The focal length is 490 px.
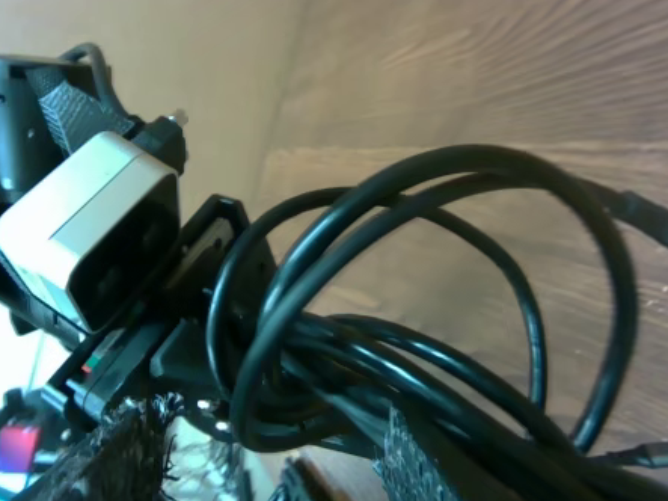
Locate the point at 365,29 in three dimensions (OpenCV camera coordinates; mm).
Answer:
(42, -305, 677)

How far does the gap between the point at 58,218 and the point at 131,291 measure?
0.173ft

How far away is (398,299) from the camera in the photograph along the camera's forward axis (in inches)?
19.01

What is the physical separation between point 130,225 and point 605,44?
0.367 metres

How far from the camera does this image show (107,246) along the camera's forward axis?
0.371 feet

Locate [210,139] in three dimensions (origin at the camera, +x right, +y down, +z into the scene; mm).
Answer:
(-223, -200, 861)

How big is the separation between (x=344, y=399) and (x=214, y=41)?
851mm

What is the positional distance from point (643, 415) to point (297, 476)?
0.356m

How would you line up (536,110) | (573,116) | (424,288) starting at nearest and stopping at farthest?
(573,116), (536,110), (424,288)

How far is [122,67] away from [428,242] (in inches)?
24.10

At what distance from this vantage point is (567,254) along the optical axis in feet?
1.135

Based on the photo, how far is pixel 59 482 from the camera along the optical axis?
5.9 cm

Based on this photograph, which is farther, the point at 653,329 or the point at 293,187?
the point at 293,187

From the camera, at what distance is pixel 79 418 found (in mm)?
146

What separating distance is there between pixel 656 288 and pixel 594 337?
1.76 inches

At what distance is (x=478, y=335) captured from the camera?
39.2cm

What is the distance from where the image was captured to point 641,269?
1.000ft

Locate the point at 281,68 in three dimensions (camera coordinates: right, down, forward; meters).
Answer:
(-0.099, -0.339, 0.902)

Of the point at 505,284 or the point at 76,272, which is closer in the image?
the point at 76,272

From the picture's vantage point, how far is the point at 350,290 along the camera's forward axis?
0.559 meters

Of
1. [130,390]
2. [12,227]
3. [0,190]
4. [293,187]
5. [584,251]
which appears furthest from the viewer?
[293,187]

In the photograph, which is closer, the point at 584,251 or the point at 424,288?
the point at 584,251

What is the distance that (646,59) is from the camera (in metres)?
0.332
